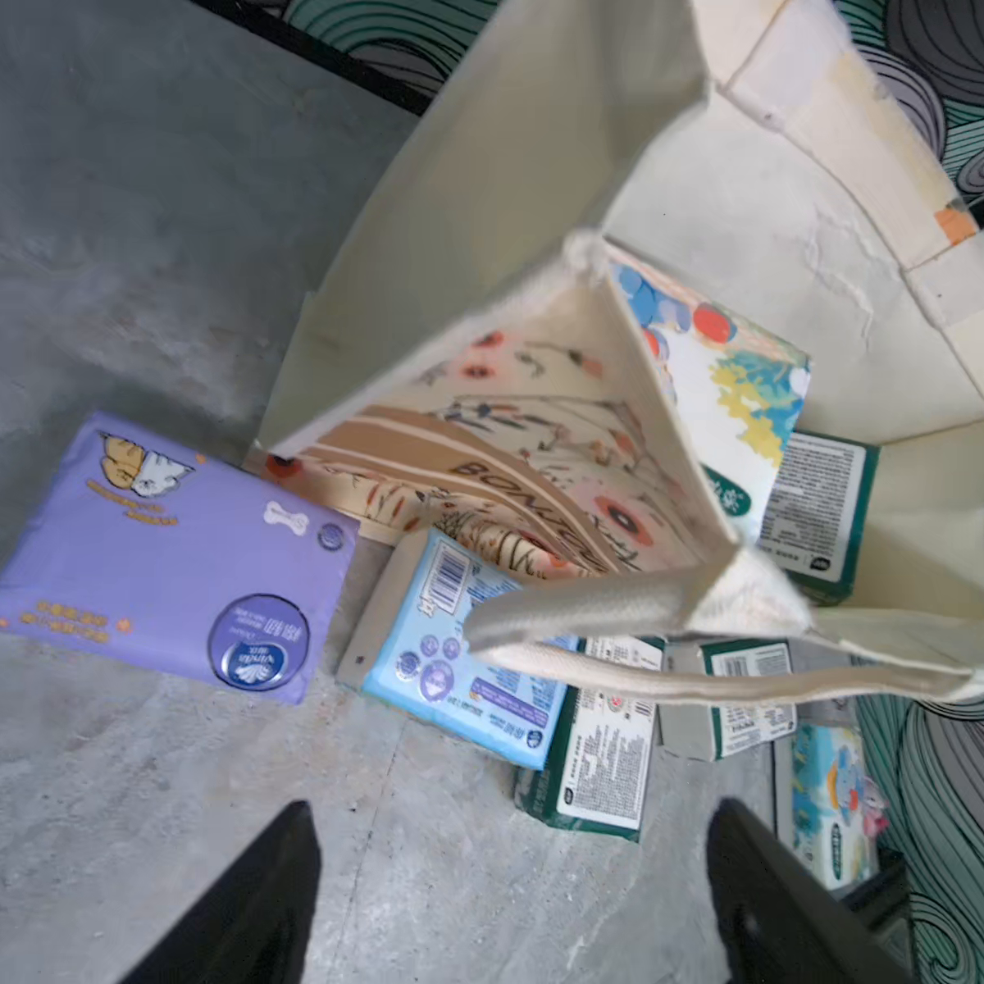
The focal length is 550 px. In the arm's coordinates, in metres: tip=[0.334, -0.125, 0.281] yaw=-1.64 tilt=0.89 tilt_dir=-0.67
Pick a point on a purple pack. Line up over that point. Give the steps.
Purple pack: at (170, 553)
Where the gripper would land: (257, 700)
Gap right in the picture ≈ -0.046 m
Gap up in the picture ≈ 0.064 m
Picture right, in the arm's axes = (cos(yaw), sin(yaw)) = (cos(-1.64), sin(-1.64)) = (-0.069, -0.998)
Picture up, in the arm's axes = (-sin(yaw), cos(yaw)) = (0.998, -0.069)
Move = gap right · picture right + gap up · picture up = -0.046 · (-0.069, -0.998) + 0.064 · (0.998, -0.069) = (0.067, 0.041) m
New position = tip + move = (0.334, -0.125) + (0.067, 0.041) = (0.401, -0.084) m
Distance to move = √(0.067² + 0.041²) = 0.079 m
Lined up before the move (within 0.02 m)? 0.079 ≥ 0.02, so no
